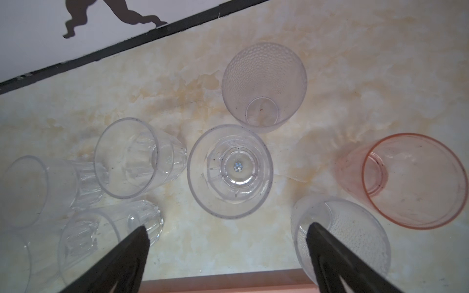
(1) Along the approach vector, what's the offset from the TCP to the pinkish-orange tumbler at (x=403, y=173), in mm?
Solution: About 89mm.
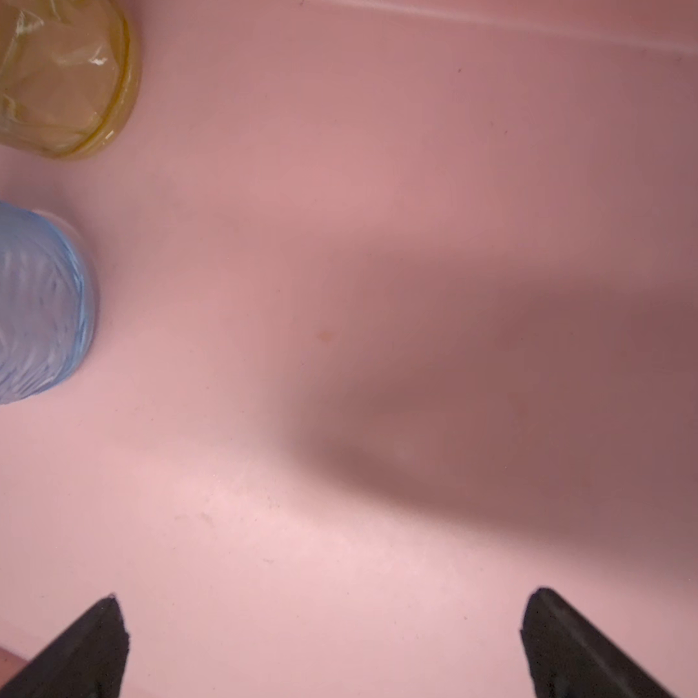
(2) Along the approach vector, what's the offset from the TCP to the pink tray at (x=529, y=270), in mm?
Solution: About 71mm.
